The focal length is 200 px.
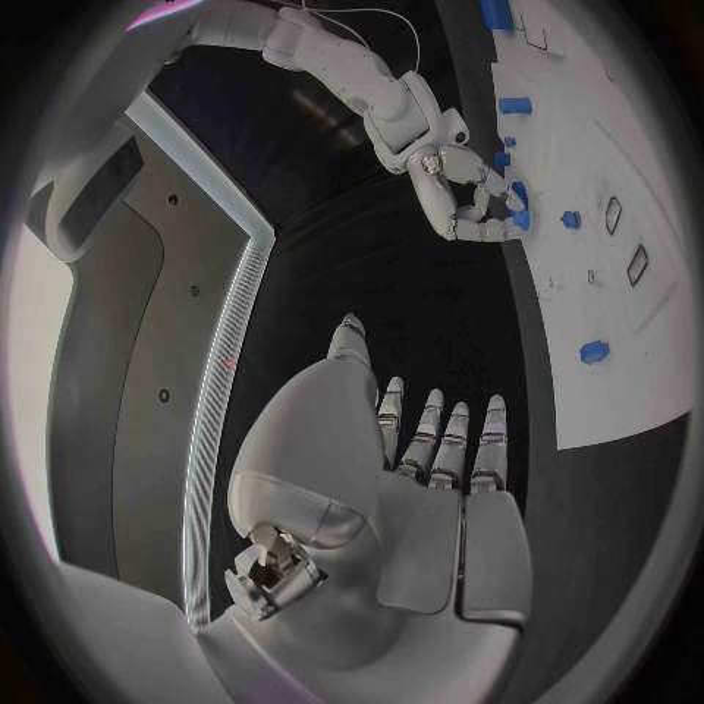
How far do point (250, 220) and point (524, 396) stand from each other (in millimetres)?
2031

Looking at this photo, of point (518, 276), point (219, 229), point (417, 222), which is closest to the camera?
point (518, 276)

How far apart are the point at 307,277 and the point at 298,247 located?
33.5 centimetres

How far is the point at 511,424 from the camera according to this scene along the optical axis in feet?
1.375

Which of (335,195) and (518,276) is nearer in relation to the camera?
(518,276)

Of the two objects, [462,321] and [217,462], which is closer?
[462,321]

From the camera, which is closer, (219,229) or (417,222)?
(417,222)

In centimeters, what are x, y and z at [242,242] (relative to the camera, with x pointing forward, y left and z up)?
(147.2, 98.4, 77.1)

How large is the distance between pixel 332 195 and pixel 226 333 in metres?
1.124

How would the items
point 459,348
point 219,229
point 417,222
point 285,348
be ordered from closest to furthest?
point 459,348 < point 417,222 < point 285,348 < point 219,229

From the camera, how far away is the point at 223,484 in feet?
3.332

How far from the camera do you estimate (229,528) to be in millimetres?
881

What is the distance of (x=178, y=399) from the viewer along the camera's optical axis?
1.015m

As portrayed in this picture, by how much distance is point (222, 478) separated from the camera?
40.92 inches

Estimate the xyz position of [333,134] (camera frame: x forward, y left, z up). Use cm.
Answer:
(97.2, 14.3, 111.1)

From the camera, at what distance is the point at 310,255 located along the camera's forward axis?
3.876 feet

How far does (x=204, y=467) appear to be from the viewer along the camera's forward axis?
104.4cm

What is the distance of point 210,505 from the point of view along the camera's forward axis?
1.002 metres

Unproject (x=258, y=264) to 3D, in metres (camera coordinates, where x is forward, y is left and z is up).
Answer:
(1.521, 0.827, 0.605)

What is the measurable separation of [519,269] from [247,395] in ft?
4.340

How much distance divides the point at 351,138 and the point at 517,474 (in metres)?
1.506

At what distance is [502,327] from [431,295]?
25.9 cm

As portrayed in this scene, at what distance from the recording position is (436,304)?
655 mm
